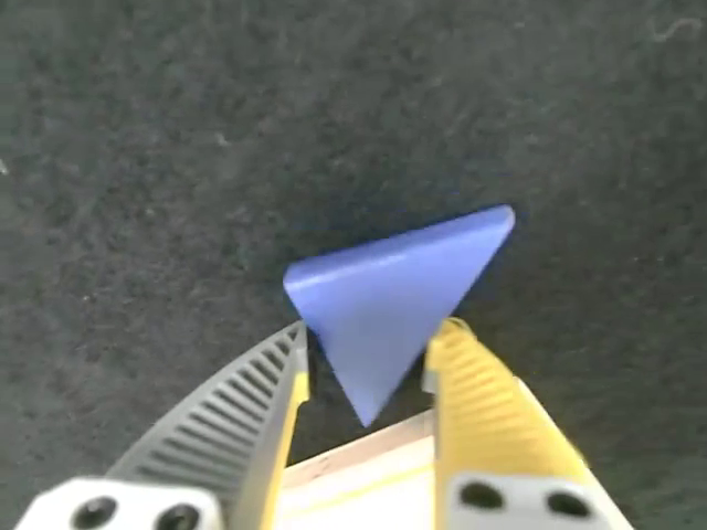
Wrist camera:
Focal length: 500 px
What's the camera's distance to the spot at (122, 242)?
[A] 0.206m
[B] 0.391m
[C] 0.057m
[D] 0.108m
D

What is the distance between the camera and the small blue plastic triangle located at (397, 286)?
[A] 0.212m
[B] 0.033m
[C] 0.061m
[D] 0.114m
D

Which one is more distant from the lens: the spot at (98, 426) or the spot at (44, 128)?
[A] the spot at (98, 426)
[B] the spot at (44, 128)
A

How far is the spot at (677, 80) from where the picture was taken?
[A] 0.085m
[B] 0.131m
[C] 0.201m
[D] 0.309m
A

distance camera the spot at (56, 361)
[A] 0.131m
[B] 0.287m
A

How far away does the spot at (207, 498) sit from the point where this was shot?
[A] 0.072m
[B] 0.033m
A

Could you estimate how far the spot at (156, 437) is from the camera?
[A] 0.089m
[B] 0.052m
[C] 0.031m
A

